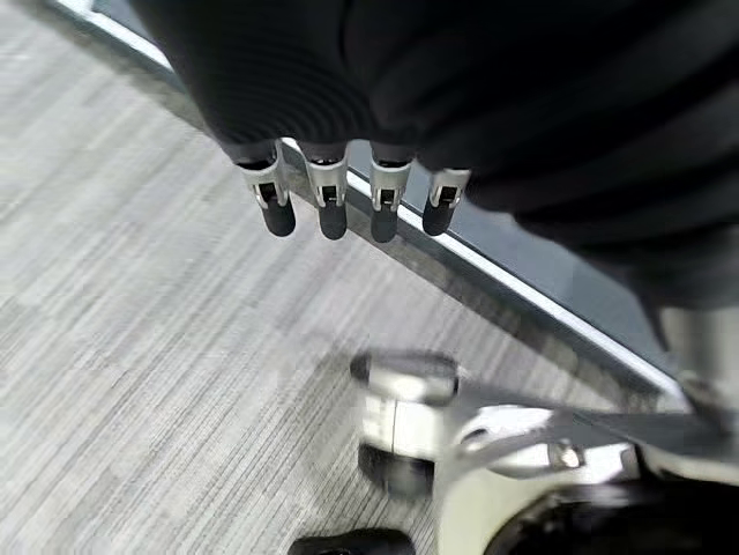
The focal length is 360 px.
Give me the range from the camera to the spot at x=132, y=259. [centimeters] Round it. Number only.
65
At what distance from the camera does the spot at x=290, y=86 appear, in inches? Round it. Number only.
3
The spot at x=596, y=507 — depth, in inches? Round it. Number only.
5
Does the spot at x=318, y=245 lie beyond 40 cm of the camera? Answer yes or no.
yes
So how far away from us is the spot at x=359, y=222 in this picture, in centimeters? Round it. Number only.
71
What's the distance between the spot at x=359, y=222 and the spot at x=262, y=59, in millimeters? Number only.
644
